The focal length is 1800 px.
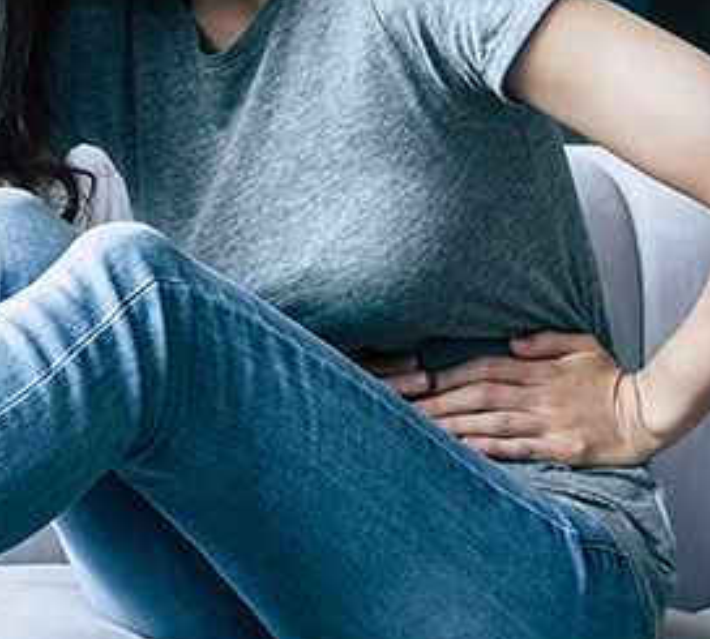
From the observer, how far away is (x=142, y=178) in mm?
1471

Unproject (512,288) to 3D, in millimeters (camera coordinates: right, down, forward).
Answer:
(116, -24, 1349)

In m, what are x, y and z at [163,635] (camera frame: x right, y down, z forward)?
(-0.14, 0.23, 1.31)

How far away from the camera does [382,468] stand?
3.68 ft

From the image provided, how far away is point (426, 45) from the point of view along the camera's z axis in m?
1.26

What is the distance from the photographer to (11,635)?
1304 millimetres

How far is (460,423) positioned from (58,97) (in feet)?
1.43

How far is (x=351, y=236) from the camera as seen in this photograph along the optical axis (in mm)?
1304

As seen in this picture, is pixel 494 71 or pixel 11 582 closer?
pixel 494 71

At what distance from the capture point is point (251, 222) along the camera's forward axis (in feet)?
4.49

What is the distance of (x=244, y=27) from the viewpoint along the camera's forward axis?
4.64ft

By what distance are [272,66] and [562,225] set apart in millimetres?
254

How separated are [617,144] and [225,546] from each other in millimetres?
365

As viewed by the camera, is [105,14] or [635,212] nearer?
[105,14]

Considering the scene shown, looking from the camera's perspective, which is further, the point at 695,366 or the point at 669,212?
the point at 669,212

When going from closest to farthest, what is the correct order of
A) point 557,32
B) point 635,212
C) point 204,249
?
point 557,32
point 204,249
point 635,212

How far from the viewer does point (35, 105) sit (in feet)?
4.77

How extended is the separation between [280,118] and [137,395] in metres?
0.39

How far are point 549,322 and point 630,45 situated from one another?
10.9 inches

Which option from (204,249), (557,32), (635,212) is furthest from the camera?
(635,212)

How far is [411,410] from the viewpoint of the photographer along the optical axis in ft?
3.79

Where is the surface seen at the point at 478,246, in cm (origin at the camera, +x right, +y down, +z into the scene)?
(9, -5, 132)

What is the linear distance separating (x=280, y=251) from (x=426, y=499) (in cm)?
28
